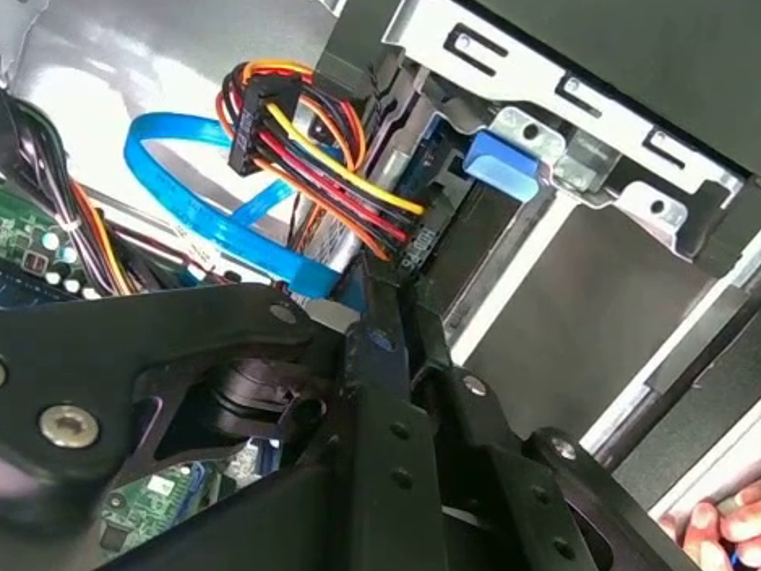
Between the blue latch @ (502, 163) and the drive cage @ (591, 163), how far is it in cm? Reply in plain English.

Between the drive cage @ (591, 163) and the blue latch @ (502, 163), the distance is 2.5 cm.

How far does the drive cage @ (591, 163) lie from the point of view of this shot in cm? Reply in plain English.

From where the picture was taken, the drive cage @ (591, 163) is about 15.0 cm away.

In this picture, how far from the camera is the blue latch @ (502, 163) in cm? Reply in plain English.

Judging by eye, the blue latch @ (502, 163) is 14.1 cm from the camera.

